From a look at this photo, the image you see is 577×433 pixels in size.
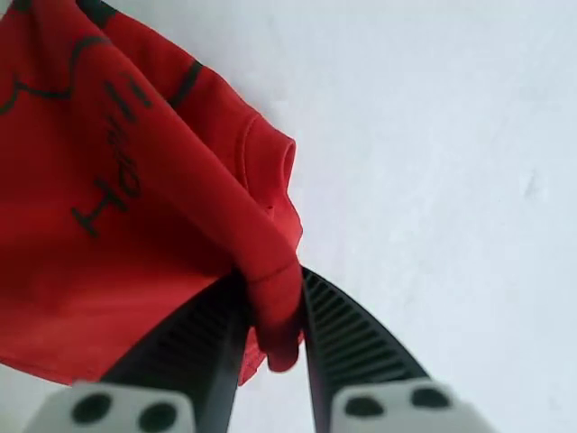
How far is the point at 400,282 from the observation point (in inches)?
8.53

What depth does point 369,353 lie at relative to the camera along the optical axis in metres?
0.092

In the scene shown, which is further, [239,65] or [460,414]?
[239,65]

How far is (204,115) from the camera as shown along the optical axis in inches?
6.50

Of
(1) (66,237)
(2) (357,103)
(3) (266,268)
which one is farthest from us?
(2) (357,103)

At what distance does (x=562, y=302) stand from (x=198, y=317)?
0.222 meters

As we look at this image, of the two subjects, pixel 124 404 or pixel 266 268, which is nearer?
pixel 124 404

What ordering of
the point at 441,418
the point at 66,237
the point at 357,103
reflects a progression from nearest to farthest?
the point at 441,418 < the point at 66,237 < the point at 357,103

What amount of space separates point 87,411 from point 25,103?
0.131 meters

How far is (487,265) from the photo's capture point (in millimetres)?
223

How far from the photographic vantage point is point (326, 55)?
0.190m

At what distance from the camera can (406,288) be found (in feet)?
0.715

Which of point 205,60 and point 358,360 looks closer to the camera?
point 358,360

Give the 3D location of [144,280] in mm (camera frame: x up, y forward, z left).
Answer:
(-25, 158, 59)

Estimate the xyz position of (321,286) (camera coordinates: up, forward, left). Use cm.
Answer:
(-2.1, 12.1, -0.7)

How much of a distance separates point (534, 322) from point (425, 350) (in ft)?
0.220

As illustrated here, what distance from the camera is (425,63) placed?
0.651 ft

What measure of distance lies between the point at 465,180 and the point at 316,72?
9.5cm

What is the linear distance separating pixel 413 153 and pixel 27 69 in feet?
0.557

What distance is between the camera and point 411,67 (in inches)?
7.78

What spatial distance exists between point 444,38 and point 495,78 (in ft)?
0.111

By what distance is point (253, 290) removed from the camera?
0.122 metres

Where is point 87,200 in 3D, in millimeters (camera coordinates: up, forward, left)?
(6, 162, 83)
